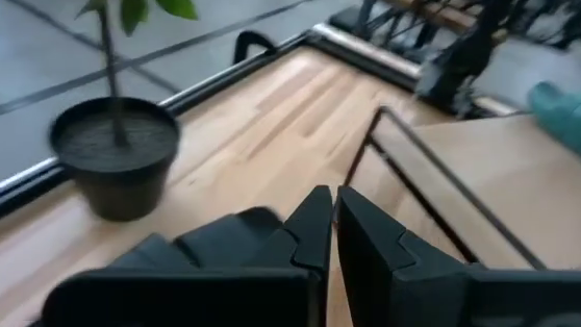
How far is the fingertip position from the plant pot at (117, 173)?
27.1 centimetres, roughly.
